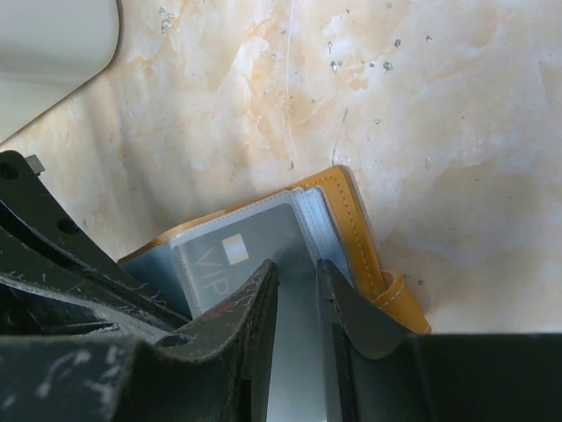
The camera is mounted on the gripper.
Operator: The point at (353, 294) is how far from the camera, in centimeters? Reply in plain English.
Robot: Looking through the camera, the point at (353, 294) is about 10.2 cm away.
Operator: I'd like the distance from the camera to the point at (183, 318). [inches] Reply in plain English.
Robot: The point at (183, 318) has a depth from the camera of 6.8 in.
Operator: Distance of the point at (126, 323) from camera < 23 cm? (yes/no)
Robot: yes
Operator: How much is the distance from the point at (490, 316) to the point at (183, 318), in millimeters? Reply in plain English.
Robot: A straight line from the point at (490, 316) to the point at (183, 318) would be 125 mm long.
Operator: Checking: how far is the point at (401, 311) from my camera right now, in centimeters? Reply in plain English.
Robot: The point at (401, 311) is at a depth of 13.2 cm.
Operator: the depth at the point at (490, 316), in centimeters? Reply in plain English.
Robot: The point at (490, 316) lies at roughly 11.9 cm from the camera.
